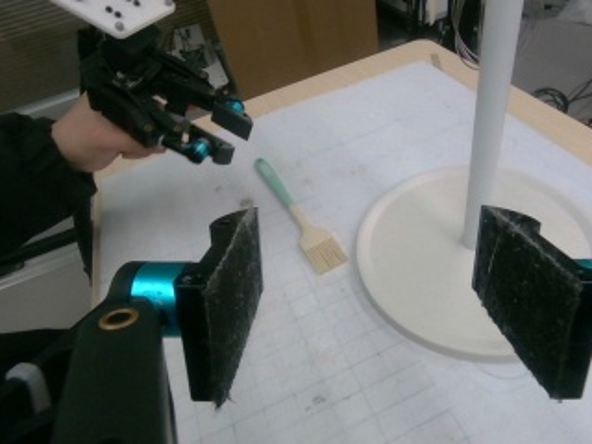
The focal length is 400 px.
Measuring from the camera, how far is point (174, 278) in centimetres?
7.7

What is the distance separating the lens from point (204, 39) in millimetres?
2148

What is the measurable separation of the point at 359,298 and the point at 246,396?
0.12 meters

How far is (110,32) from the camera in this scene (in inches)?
11.34

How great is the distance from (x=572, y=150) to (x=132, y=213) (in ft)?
1.67

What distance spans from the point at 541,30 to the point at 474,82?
5.936 ft

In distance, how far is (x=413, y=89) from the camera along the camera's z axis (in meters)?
0.56

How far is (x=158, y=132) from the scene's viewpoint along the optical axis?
33.0 centimetres

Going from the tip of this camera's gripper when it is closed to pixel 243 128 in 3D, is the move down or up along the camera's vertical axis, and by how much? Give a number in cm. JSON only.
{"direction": "up", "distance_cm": 9.4}

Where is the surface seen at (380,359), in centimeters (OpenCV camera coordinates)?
(6.4, 10.4, 30.0)

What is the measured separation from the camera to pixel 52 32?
2.26m

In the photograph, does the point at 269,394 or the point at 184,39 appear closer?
the point at 269,394

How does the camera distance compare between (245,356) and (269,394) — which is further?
(245,356)

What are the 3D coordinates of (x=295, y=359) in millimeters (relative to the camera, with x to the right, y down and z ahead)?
(0, 108, 317)

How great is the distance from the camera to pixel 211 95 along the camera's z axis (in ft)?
1.25

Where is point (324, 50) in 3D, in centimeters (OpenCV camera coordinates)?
(13.7, -80.3, 187.6)

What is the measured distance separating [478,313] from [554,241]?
0.322 feet

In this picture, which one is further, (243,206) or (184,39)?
(184,39)

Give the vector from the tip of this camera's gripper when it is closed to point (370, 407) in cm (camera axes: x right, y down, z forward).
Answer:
(3.5, 12.4, 16.6)

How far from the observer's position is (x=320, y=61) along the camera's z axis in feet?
6.26

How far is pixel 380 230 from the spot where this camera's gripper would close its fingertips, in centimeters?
27.1

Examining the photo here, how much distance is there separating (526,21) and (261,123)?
2.08m

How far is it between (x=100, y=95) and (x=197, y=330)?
1.029 feet

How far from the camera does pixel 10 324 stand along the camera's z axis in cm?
131.8

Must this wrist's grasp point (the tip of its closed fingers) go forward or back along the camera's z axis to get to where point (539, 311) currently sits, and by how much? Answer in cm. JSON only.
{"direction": "back", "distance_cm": 3.5}

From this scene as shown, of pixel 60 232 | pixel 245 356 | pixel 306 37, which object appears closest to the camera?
pixel 245 356

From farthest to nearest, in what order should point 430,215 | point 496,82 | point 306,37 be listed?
1. point 306,37
2. point 430,215
3. point 496,82
